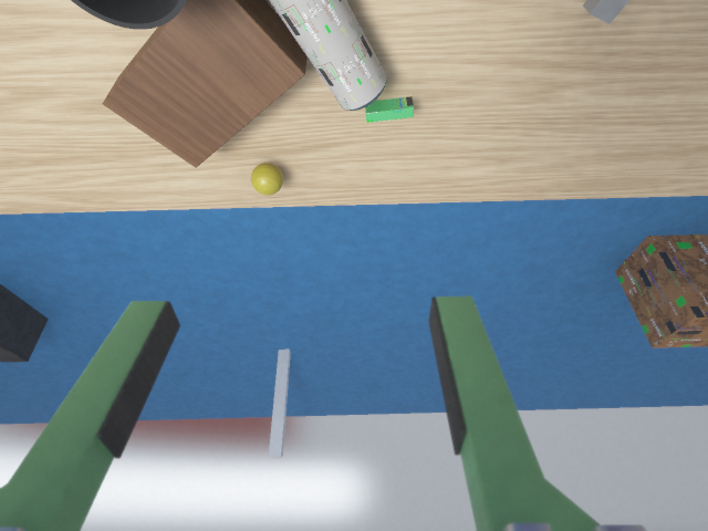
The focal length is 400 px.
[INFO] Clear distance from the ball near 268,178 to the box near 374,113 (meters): 0.13 m
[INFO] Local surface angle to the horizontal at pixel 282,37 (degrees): 90 deg
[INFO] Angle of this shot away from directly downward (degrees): 55 deg
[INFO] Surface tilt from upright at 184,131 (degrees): 90 deg
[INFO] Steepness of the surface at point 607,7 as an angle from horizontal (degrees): 0 deg
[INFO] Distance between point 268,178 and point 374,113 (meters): 0.15 m
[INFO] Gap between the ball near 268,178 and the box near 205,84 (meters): 0.06 m
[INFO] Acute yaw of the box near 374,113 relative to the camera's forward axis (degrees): 84 deg
